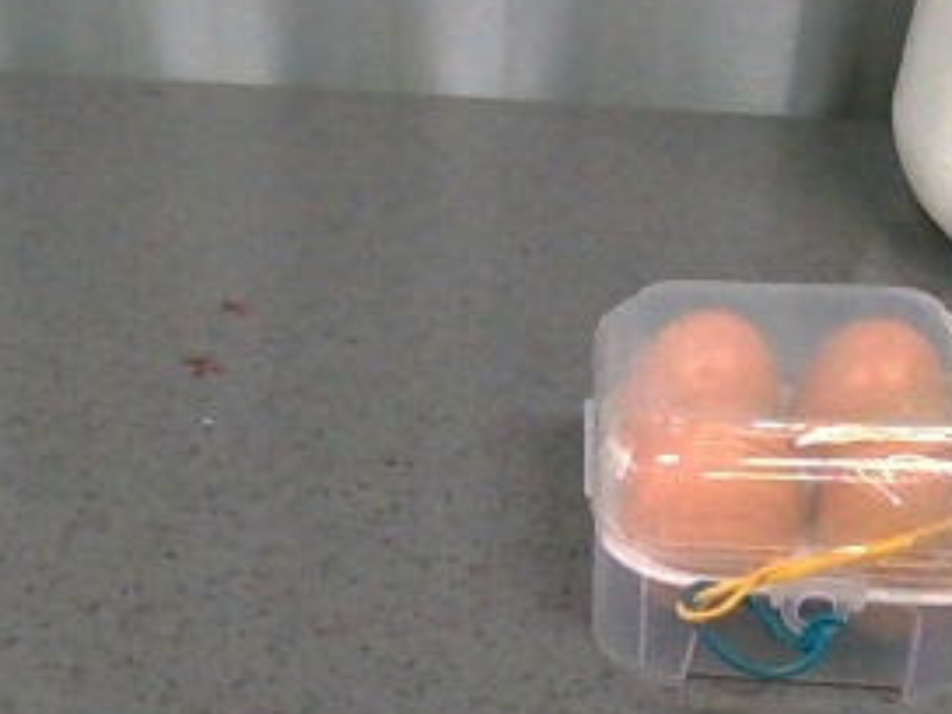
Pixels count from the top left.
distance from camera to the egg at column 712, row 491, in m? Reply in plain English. The distance between the lens and the egg at column 712, row 491 is 0.311 m.
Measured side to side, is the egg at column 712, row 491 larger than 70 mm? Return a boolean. false
